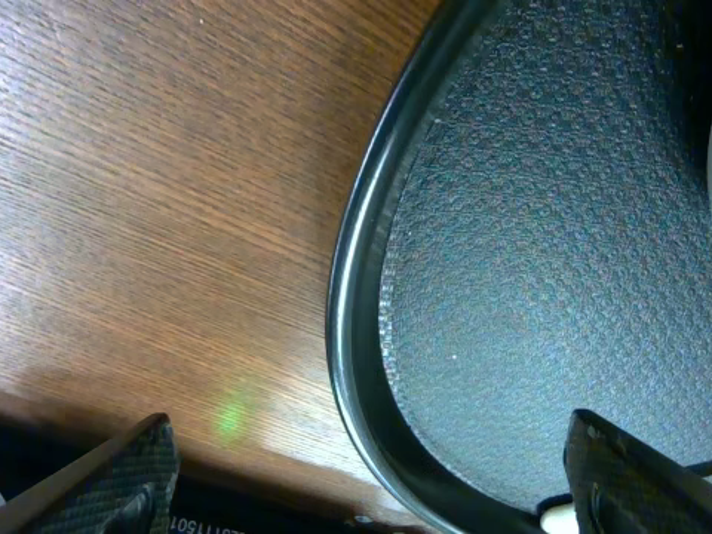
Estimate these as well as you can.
What's the depth to point (x=12, y=144)? No need to be exact. -> 14 centimeters
camera to point (x=631, y=224) distance pls
No need to be exact. -> 14 centimeters
i need the depth for point (x=294, y=128)
No need to be exact. -> 13 centimeters
How far away from the viewer does point (x=73, y=355) sit? No need to be exact. -> 19 centimeters
Would you say point (x=261, y=353) lies more than 8.7 centimeters from where the camera is? (Y/N) -> Y
Depth estimate for point (x=657, y=325), please. No need to be exact. -> 17 centimeters
Not the pixel distance, the real one: how far is point (x=12, y=144) from point (x=631, y=224)? No need to be exact. -> 18 centimeters
